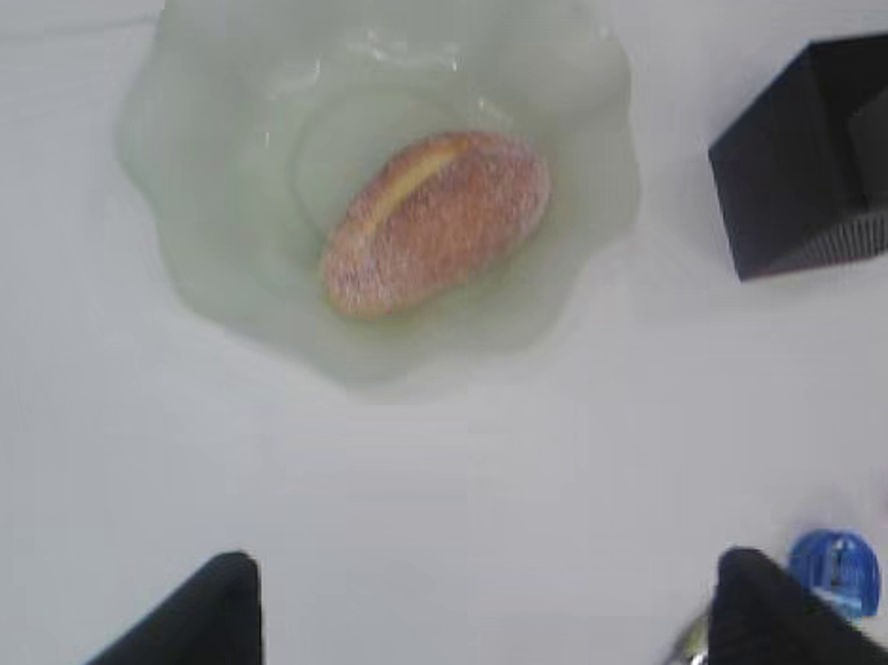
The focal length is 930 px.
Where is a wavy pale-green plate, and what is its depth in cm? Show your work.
Location: (224, 129)
Edge pixels: (124, 167), (637, 167)
Apparent span = 637 - 124 = 513 px
True span: about 21.3 cm
Depth = focal length * true span / apparent span = 930 * 21.3 / 513 = 38.6 cm
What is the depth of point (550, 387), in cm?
43.5
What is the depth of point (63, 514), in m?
0.405
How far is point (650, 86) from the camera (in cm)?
46.3
